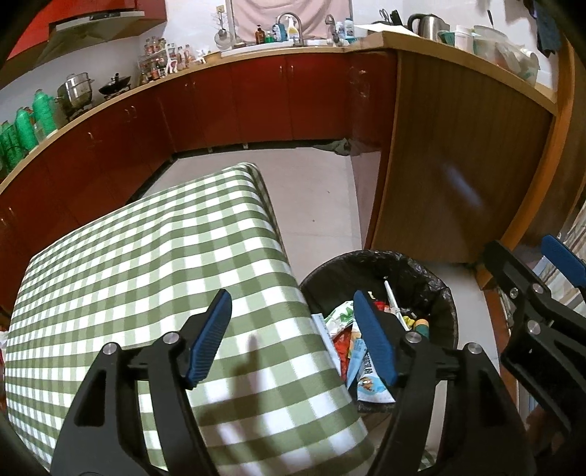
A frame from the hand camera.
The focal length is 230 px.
From the camera, pixel <114, 292> is more distant than pixel <396, 370> by 107 mm.
The distance between the camera and pixel <132, 99> comes out to 1055 mm.
The z-distance from the camera to pixel <251, 273> is 178 mm.
From the lens, pixel <142, 237> is about 220 mm away.
In the real scene, pixel <396, 370> and pixel <251, 273> are separated by 137 mm, point to point.
